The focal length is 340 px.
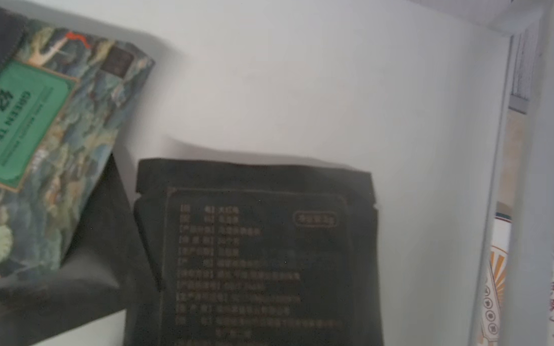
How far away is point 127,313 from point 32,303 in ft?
0.090

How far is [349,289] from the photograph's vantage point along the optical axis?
0.328 feet

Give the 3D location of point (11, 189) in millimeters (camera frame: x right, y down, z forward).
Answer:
(-75, 4, 84)

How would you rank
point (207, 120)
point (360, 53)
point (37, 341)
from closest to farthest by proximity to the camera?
point (37, 341) < point (207, 120) < point (360, 53)

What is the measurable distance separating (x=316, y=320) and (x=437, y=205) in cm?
5.8

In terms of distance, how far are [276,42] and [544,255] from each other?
100mm

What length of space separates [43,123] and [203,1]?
2.84 inches

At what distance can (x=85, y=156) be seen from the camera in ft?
0.303

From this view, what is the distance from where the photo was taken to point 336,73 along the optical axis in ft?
0.431

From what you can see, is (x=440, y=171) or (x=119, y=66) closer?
(x=119, y=66)

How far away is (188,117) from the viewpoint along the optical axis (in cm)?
11.4

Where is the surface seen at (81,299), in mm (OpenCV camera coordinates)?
(-56, 34, 87)

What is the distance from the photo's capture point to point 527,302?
0.320 ft

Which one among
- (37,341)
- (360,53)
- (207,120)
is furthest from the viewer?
(360,53)

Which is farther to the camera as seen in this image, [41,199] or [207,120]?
[207,120]

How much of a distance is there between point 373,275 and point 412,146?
0.149 ft

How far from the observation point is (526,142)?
4.48 inches

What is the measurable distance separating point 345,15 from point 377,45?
0.016 meters

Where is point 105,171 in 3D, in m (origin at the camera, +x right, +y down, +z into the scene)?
(-0.054, 0.000, 0.098)

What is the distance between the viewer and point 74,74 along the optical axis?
0.098 meters

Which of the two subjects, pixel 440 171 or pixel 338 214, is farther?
pixel 440 171

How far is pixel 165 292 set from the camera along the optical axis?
8.8 cm

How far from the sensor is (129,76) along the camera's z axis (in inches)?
4.03
